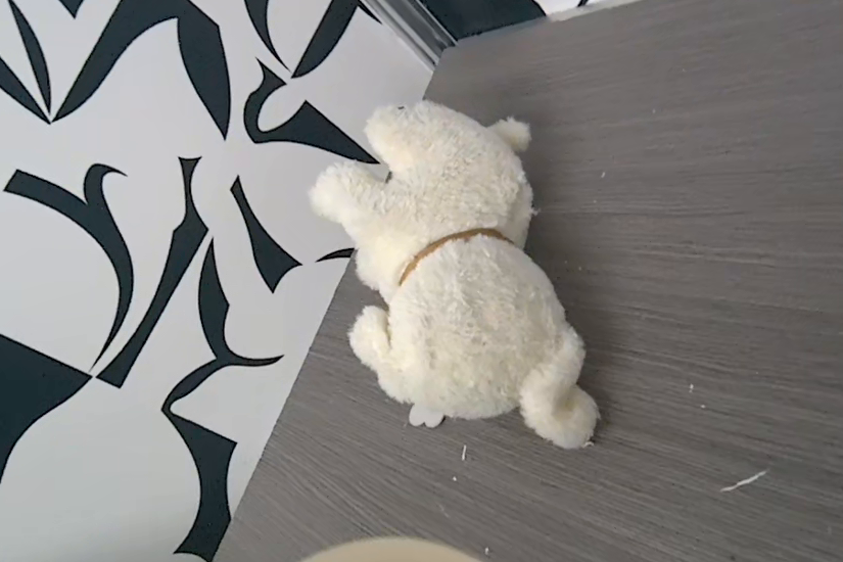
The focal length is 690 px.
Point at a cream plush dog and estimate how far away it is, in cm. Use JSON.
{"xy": [470, 343], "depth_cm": 39.9}
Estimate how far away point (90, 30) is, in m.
0.596
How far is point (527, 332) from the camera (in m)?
0.404
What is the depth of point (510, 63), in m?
0.651
